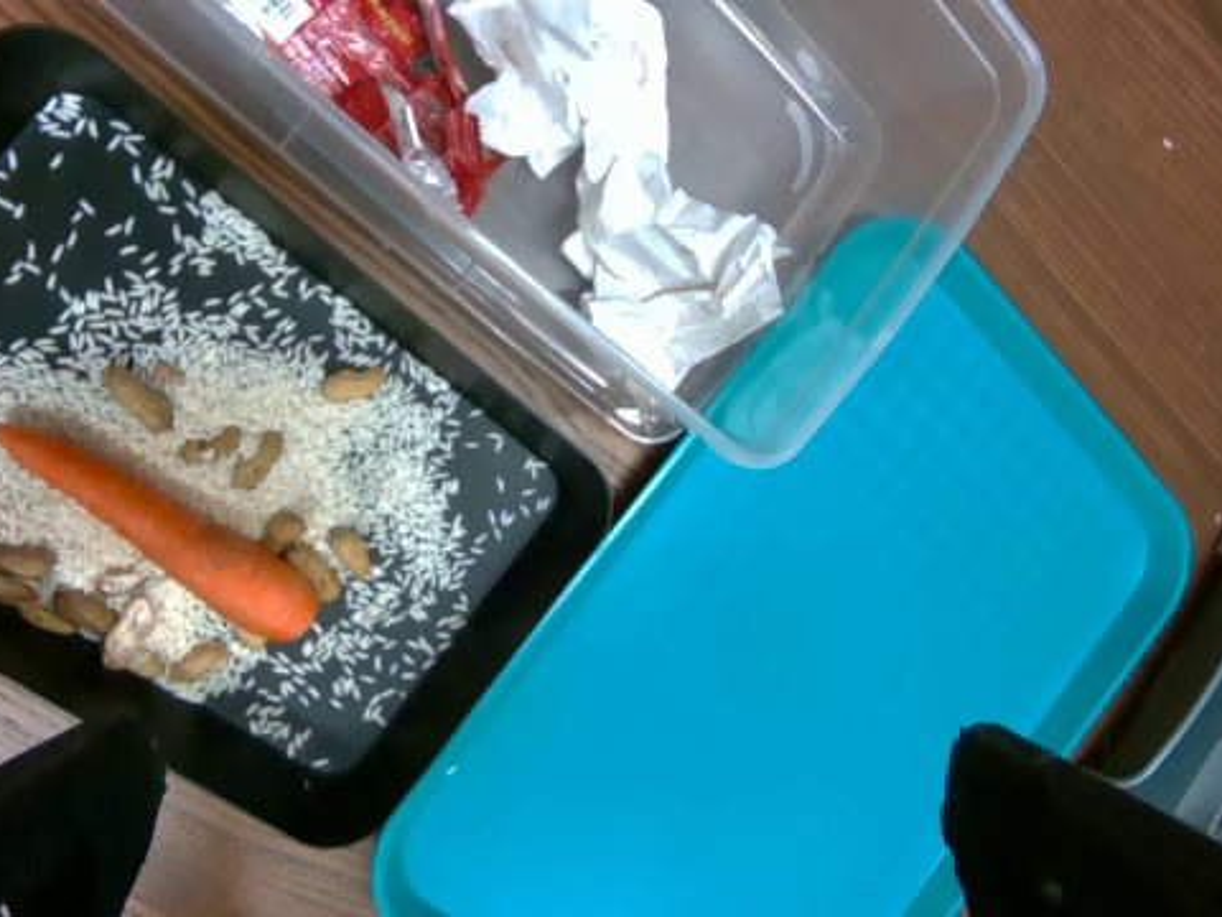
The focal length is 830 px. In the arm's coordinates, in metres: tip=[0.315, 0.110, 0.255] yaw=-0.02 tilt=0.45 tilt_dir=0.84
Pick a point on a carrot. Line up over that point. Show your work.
Carrot: at (238, 576)
Going straight down, the gripper lands at: (365, 469)
Error right in the image ≈ -0.049 m
Error up in the image ≈ -0.035 m
Image right, in the arm's axes = (cos(yaw), sin(yaw)) = (cos(-0.02), sin(-0.02)) = (1.000, -0.020)
Image up, in the arm's axes = (-sin(yaw), cos(yaw)) = (0.020, 1.000)
Move = error right × image right + error up × image up = -0.049 × (1.000, -0.020) + (-0.035) × (0.020, 1.000) = (-0.050, -0.034) m
Goal = tip + move = (0.315, 0.110) + (-0.050, -0.034) = (0.265, 0.076) m
Length of the move = √((-0.050)² + (-0.034)²) = 0.060 m
Lined up to begin with (within 0.02 m)? 0.060 ≥ 0.02, so no
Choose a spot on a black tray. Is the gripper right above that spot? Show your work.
Black tray: at (29, 64)
Going straight down, the gripper lands at: (365, 469)
Error right in the image ≈ -0.112 m
Error up in the image ≈ 0.146 m
Image right, in the arm's axes = (cos(yaw), sin(yaw)) = (cos(-0.02), sin(-0.02)) = (1.000, -0.020)
Image up, in the arm's axes = (-sin(yaw), cos(yaw)) = (0.020, 1.000)
Move = error right × image right + error up × image up = -0.112 × (1.000, -0.020) + 0.146 × (0.020, 1.000) = (-0.109, 0.148) m
Goal = tip + move = (0.315, 0.110) + (-0.109, 0.148) = (0.206, 0.258) m
Length of the move = √((-0.109)² + 0.148²) = 0.184 m
Lined up (within 0.02 m)? 0.184 ≥ 0.02, so no
